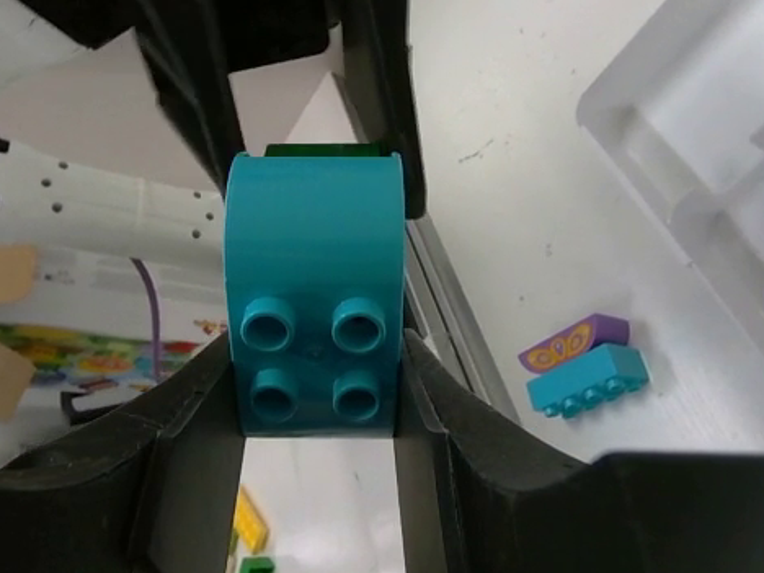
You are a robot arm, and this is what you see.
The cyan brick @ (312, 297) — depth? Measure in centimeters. approx. 11.4 centimeters
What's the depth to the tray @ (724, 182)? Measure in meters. approx. 0.353 meters
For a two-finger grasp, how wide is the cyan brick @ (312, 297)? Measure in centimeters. approx. 3.1 centimeters
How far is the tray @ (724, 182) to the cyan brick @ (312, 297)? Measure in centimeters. approx. 32.7 centimeters
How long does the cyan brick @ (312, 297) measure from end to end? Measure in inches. approx. 2.2 inches
